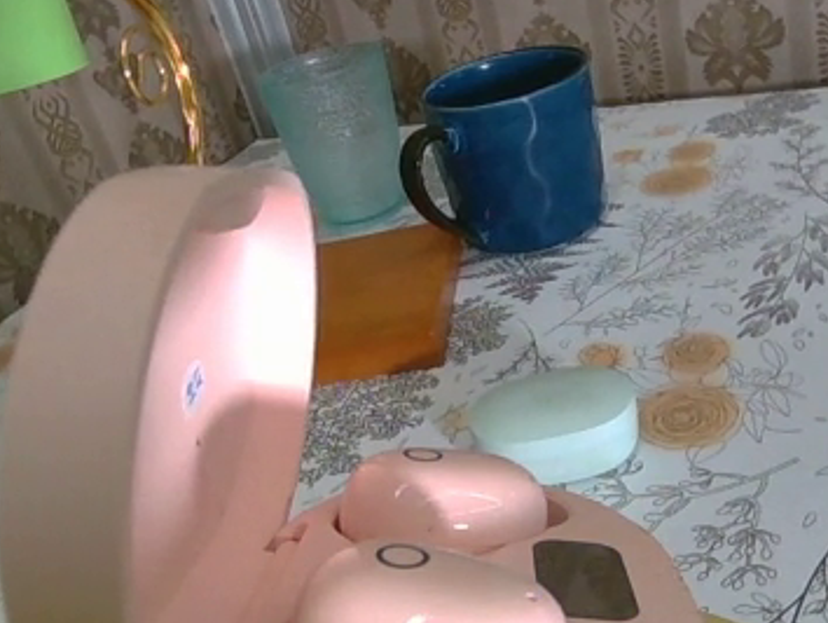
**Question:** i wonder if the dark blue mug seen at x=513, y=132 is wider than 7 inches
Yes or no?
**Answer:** no

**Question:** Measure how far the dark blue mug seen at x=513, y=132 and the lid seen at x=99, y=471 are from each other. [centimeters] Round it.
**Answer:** 40 centimeters

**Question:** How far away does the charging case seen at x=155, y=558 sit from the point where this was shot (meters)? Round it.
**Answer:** 0.06 meters

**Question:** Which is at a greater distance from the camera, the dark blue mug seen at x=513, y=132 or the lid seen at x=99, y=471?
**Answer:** the dark blue mug

